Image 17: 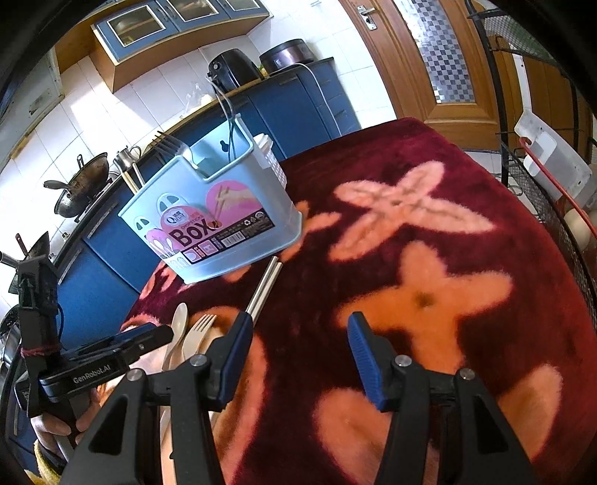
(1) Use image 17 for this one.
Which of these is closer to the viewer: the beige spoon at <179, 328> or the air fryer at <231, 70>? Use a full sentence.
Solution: Of the two, the beige spoon at <179, 328> and the air fryer at <231, 70>, the one nearest the camera is the beige spoon.
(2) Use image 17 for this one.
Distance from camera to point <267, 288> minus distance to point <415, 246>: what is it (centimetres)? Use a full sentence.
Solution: Depth-wise, point <267, 288> exceeds point <415, 246> by 3.9 centimetres.
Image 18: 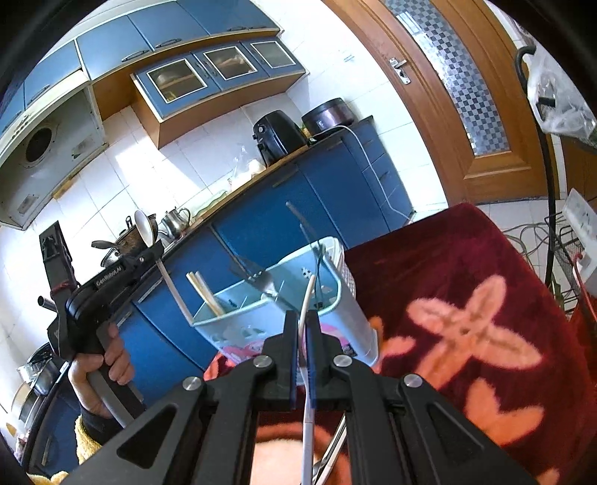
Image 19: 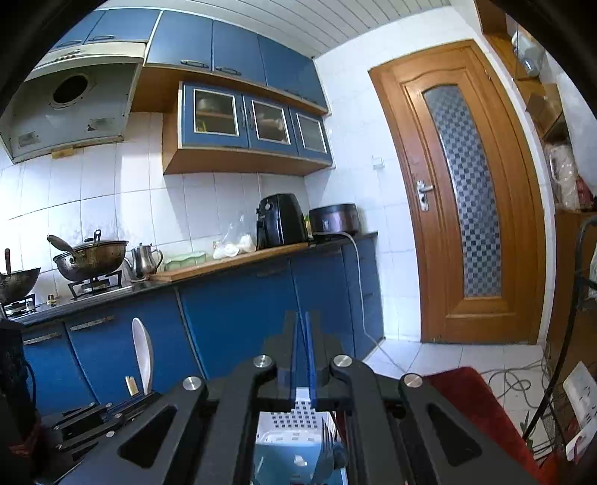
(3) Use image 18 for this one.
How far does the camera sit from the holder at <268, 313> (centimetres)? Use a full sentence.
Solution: The range from the camera to the holder at <268, 313> is 20.8 centimetres.
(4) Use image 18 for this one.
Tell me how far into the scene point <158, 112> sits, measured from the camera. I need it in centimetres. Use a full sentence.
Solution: Along the camera's viewing axis, point <158, 112> is 75.0 centimetres out.
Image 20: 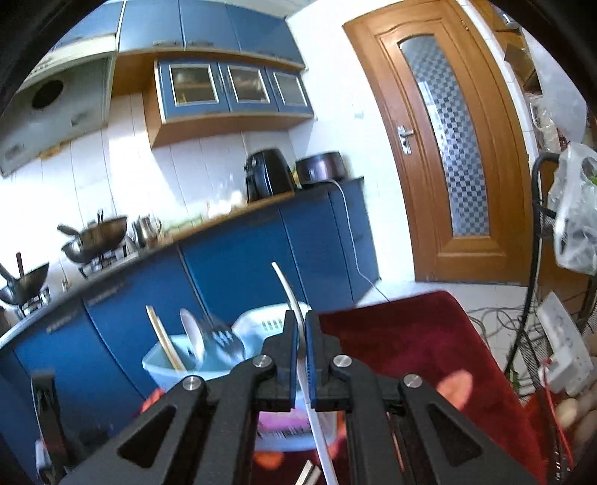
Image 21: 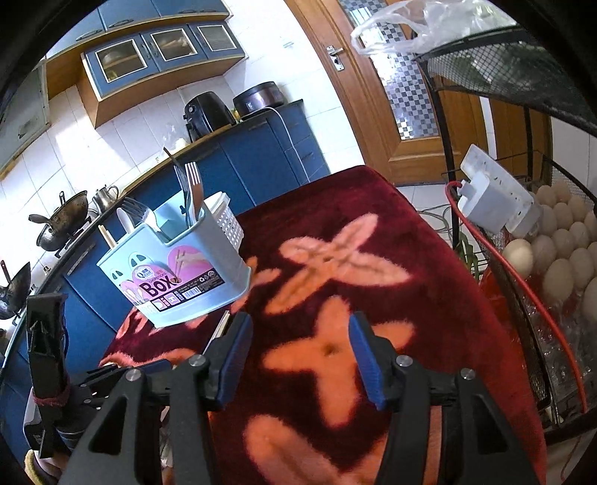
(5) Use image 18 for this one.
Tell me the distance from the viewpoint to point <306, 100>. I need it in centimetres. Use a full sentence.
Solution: Point <306, 100> has a depth from the camera of 144.9 centimetres.
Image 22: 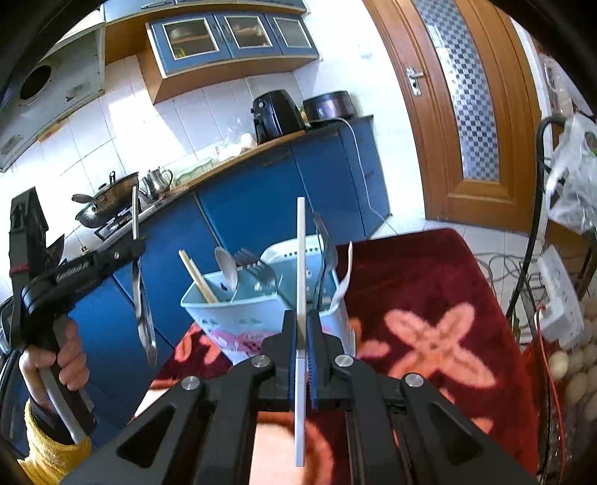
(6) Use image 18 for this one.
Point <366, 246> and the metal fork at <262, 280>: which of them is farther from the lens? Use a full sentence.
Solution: Comparing point <366, 246> with the metal fork at <262, 280>, the object at greater depth is point <366, 246>.
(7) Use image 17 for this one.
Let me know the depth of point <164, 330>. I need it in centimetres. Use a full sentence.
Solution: From the lens, point <164, 330> is about 18.0 centimetres away.
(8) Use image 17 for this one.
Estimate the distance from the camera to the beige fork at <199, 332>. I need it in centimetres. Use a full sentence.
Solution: The distance from the camera to the beige fork at <199, 332> is 18.8 centimetres.
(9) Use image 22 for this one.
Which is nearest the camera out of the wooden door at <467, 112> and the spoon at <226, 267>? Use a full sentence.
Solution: Between the spoon at <226, 267> and the wooden door at <467, 112>, the nearer to the camera turns out to be the spoon.
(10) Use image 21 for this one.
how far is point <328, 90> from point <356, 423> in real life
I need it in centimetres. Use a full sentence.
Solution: Between point <356, 423> and point <328, 90>, the distance is 158.7 centimetres.
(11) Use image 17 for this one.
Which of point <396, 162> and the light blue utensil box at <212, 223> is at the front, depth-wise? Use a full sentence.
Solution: The nearer to the camera, of point <396, 162> and the light blue utensil box at <212, 223>, is the light blue utensil box at <212, 223>.
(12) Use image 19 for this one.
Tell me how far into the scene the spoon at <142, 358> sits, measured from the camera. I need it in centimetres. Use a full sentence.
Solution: Seen from the camera, the spoon at <142, 358> lies at a depth of 14.5 centimetres.
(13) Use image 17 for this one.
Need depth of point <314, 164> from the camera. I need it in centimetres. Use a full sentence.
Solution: The z-distance from the camera to point <314, 164> is 36.5 centimetres.
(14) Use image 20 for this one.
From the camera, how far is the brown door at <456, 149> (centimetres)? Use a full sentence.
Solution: Along the camera's viewing axis, the brown door at <456, 149> is 95.8 centimetres out.
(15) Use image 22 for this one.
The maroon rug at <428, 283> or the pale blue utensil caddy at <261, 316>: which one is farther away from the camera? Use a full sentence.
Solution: As for the maroon rug at <428, 283> and the pale blue utensil caddy at <261, 316>, the farther away is the maroon rug.
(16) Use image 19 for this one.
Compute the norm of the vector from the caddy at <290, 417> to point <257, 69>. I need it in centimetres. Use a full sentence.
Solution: The caddy at <290, 417> and point <257, 69> are 154.1 centimetres apart.
